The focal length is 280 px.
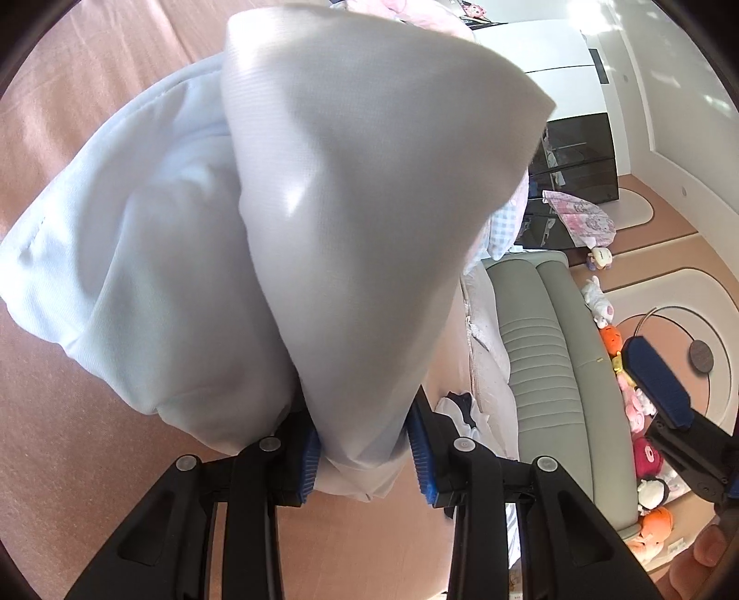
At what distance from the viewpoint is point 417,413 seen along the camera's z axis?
0.302 ft

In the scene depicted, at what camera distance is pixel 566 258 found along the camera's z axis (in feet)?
3.95

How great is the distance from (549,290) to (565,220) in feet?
2.14

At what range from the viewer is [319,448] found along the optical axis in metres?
0.09

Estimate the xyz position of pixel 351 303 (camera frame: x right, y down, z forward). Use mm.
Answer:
(-3, -3, 59)

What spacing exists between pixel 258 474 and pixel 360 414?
34mm

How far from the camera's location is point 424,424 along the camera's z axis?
0.09 meters

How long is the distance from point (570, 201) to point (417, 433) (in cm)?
203.8

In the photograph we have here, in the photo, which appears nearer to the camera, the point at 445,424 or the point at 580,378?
the point at 445,424

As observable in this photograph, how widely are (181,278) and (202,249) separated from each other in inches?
0.40

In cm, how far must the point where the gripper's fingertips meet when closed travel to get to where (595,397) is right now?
98.4

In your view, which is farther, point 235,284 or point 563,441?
point 563,441

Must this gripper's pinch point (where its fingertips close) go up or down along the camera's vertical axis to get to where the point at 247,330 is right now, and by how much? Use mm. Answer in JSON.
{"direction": "up", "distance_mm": 31}

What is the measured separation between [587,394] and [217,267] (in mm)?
1061

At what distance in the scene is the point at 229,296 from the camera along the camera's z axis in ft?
0.24

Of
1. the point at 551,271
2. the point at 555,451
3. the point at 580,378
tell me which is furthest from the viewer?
the point at 551,271

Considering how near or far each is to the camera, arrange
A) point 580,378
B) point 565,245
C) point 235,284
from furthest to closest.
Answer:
point 565,245, point 580,378, point 235,284

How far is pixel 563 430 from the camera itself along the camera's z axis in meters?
0.66

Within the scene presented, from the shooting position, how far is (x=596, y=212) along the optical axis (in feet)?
4.14

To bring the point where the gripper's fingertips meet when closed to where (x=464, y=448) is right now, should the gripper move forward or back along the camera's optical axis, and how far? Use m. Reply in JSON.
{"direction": "back", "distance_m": 0.057}

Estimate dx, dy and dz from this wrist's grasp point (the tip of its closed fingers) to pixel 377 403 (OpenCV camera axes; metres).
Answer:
(0.004, -0.010, -0.053)

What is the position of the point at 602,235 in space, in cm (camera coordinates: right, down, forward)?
(133.3, -45.3, 113.8)

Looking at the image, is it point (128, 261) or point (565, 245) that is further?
point (565, 245)

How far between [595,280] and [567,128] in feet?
4.64

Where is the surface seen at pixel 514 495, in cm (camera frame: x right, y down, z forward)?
(4.3, 5.1, 6.1)

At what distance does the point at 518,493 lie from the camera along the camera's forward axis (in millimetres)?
61

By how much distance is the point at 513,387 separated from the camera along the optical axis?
0.79 metres
